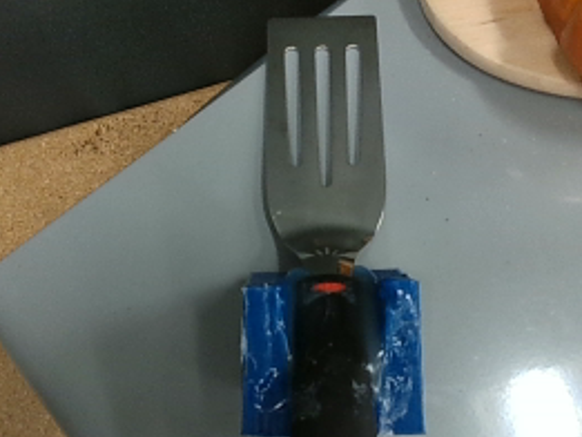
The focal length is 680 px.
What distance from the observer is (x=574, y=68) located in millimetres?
236

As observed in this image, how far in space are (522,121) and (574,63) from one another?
0.038m

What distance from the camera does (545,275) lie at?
232 mm

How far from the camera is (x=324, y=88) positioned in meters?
0.252

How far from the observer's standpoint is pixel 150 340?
0.230 metres

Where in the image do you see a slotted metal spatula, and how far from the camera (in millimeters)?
(331, 125), 247 millimeters

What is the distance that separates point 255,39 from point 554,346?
34.1cm

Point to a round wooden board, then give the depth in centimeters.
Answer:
(493,25), 24.2 centimeters

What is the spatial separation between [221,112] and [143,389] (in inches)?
3.98

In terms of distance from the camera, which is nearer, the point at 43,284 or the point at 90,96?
the point at 43,284

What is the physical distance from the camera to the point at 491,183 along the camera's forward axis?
24.1cm

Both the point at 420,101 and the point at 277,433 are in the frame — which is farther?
the point at 420,101

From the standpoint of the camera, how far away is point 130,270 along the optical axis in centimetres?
23.6

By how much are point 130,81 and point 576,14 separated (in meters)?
0.356

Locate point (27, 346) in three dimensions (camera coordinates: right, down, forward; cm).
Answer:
(-8.8, 4.3, 23.2)

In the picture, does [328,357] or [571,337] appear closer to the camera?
[328,357]

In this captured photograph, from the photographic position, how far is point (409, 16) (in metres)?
0.261

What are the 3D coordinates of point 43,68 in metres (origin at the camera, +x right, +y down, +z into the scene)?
(-0.163, -0.099, 0.456)

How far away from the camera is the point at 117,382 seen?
0.744ft
